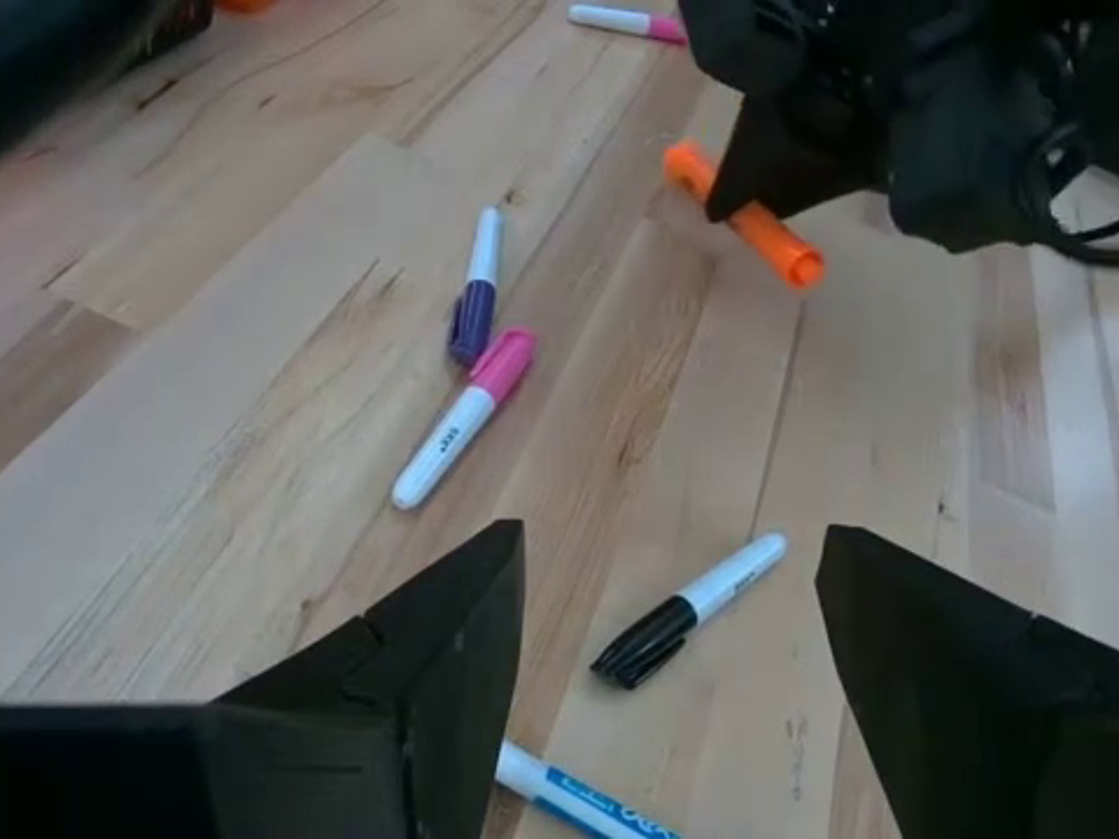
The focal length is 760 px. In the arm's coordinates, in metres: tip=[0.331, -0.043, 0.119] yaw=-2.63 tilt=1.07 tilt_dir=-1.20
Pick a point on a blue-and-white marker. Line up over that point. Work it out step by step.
Blue-and-white marker: at (539, 781)
Going straight down, the gripper lands at: (534, 784)
Gap right in the image ≈ 0.002 m
Gap up in the image ≈ 0.001 m
Image right, in the arm's axes = (cos(yaw), sin(yaw)) = (cos(-2.63), sin(-2.63)) = (-0.872, -0.490)
Image up, in the arm's axes = (-sin(yaw), cos(yaw)) = (0.490, -0.872)
Move = gap right × image right + gap up × image up = 0.002 × (-0.872, -0.490) + 0.001 × (0.490, -0.872) = (-0.001, -0.002) m
New position = tip + move = (0.331, -0.043) + (-0.001, -0.002) = (0.330, -0.045) m
Distance to move = √((-0.001)² + (-0.002)²) = 0.002 m
Lined up before moving (within 0.02 m)? 0.002 < 0.02, so yes
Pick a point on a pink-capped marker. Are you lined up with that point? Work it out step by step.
Pink-capped marker: at (502, 364)
Going straight down, the gripper lands at: (534, 784)
Gap right in the image ≈ -0.023 m
Gap up in the image ≈ 0.139 m
Image right, in the arm's axes = (cos(yaw), sin(yaw)) = (cos(-2.63), sin(-2.63)) = (-0.872, -0.490)
Image up, in the arm's axes = (-sin(yaw), cos(yaw)) = (0.490, -0.872)
Move = gap right × image right + gap up × image up = -0.023 × (-0.872, -0.490) + 0.139 × (0.490, -0.872) = (0.088, -0.110) m
New position = tip + move = (0.331, -0.043) + (0.088, -0.110) = (0.419, -0.153) m
Distance to move = √(0.088² + (-0.110)²) = 0.141 m
Lined up (within 0.02 m)? 0.141 ≥ 0.02, so no
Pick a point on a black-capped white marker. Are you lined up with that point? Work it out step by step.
Black-capped white marker: at (653, 639)
Going straight down, the gripper lands at: (534, 784)
Gap right in the image ≈ 0.033 m
Gap up in the image ≈ 0.043 m
Image right, in the arm's axes = (cos(yaw), sin(yaw)) = (cos(-2.63), sin(-2.63)) = (-0.872, -0.490)
Image up, in the arm's axes = (-sin(yaw), cos(yaw)) = (0.490, -0.872)
Move = gap right × image right + gap up × image up = 0.033 × (-0.872, -0.490) + 0.043 × (0.490, -0.872) = (-0.008, -0.054) m
New position = tip + move = (0.331, -0.043) + (-0.008, -0.054) = (0.323, -0.097) m
Distance to move = √((-0.008)² + (-0.054)²) = 0.055 m
Lined up (within 0.02 m)? 0.055 ≥ 0.02, so no
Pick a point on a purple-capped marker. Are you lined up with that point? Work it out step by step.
Purple-capped marker: at (476, 301)
Going straight down, the gripper lands at: (534, 784)
Gap right in the image ≈ -0.036 m
Gap up in the image ≈ 0.168 m
Image right, in the arm's axes = (cos(yaw), sin(yaw)) = (cos(-2.63), sin(-2.63)) = (-0.872, -0.490)
Image up, in the arm's axes = (-sin(yaw), cos(yaw)) = (0.490, -0.872)
Move = gap right × image right + gap up × image up = -0.036 × (-0.872, -0.490) + 0.168 × (0.490, -0.872) = (0.114, -0.129) m
New position = tip + move = (0.331, -0.043) + (0.114, -0.129) = (0.445, -0.172) m
Distance to move = √(0.114² + (-0.129)²) = 0.172 m
Lined up (within 0.02 m)? 0.172 ≥ 0.02, so no
